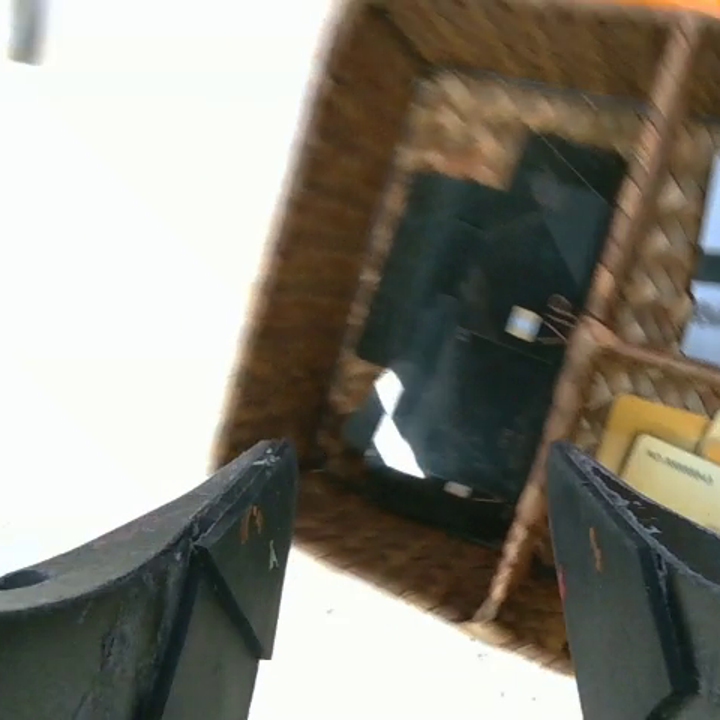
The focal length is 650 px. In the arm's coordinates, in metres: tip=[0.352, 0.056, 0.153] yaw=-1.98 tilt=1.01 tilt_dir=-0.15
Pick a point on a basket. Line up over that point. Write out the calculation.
Basket: at (665, 86)
Where the gripper would land: (531, 442)
Error right in the image ≈ 0.056 m
Error up in the image ≈ 0.108 m
Image right, in the arm's axes = (cos(yaw), sin(yaw)) = (cos(-1.98), sin(-1.98)) = (-0.398, -0.917)
Image up, in the arm's axes = (-sin(yaw), cos(yaw)) = (0.917, -0.398)
Move = error right × image right + error up × image up = 0.056 × (-0.398, -0.917) + 0.108 × (0.917, -0.398) = (0.077, -0.094) m
Target = tip + move = (0.352, 0.056) + (0.077, -0.094) = (0.429, -0.038) m
Length of the move = √(0.077² + (-0.094)²) = 0.122 m
Lined up before moving (within 0.02 m)? 0.122 ≥ 0.02, so no
